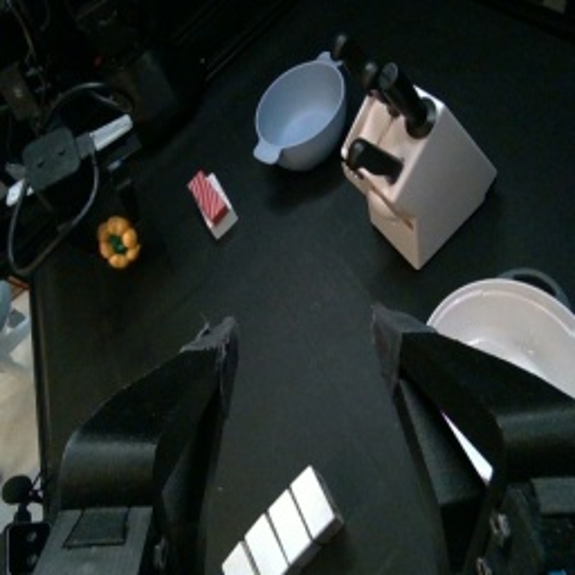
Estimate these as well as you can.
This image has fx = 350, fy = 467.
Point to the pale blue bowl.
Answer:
(299, 108)
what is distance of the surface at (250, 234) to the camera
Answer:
0.464 m
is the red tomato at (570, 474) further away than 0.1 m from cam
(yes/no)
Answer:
There isn't a red tomato in this view.
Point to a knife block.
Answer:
(423, 158)
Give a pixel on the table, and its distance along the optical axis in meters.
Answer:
(293, 338), 0.378 m
